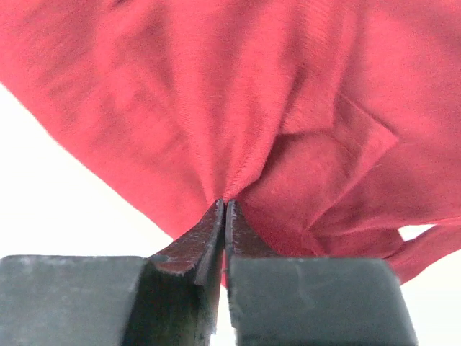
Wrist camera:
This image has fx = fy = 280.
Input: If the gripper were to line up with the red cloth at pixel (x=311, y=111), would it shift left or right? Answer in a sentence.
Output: To bring the tool in line with the red cloth at pixel (x=311, y=111), nudge it right.
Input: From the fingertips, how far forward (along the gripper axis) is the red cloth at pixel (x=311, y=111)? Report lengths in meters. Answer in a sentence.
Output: Counting only the direction the gripper points, the red cloth at pixel (x=311, y=111) is ahead of the jaw tips by 0.031 m.
